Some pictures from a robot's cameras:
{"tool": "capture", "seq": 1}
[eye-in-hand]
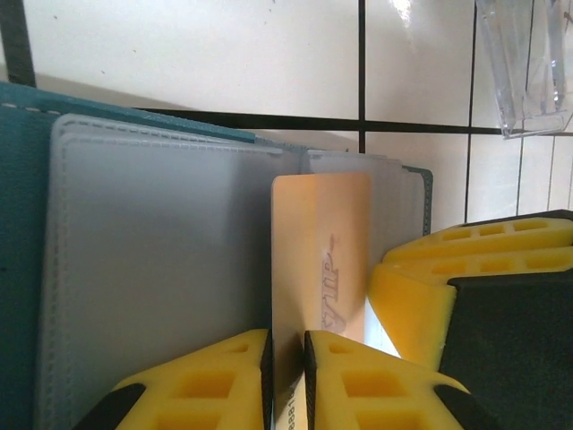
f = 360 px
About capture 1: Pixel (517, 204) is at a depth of 26.6cm.
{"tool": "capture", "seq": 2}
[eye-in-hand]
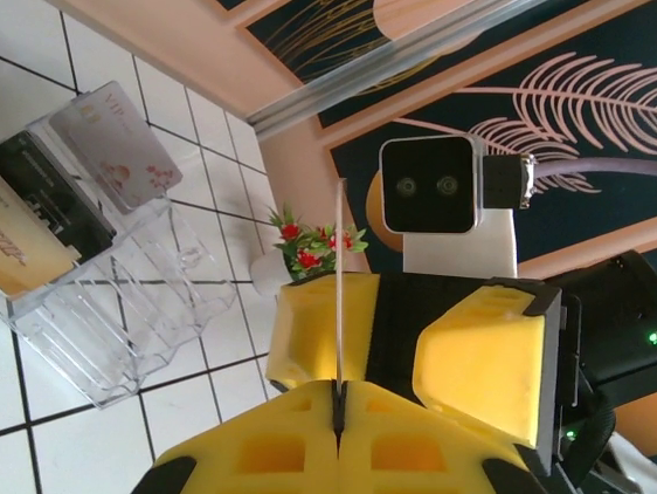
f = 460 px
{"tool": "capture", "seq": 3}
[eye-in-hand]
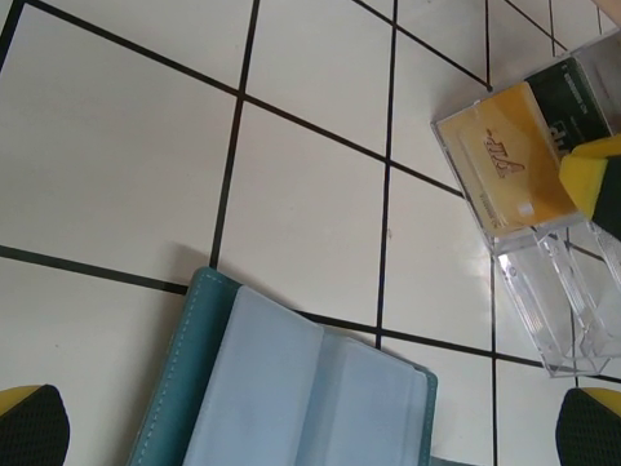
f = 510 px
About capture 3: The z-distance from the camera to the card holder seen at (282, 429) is 21.2cm.
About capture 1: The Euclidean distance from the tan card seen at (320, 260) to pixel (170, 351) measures 4.4cm.
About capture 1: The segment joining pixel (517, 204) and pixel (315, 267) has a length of 24.1cm.
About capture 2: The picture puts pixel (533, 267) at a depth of 71.2cm.
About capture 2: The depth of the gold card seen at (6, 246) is 30.4cm.
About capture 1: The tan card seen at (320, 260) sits 9.7cm from the camera.
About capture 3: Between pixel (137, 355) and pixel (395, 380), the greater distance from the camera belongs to pixel (395, 380).
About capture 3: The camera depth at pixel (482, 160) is 33.3cm.
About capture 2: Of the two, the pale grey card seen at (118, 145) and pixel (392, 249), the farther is pixel (392, 249).
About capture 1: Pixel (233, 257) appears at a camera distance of 8.4cm.
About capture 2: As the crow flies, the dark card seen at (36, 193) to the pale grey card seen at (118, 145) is 6.5cm.
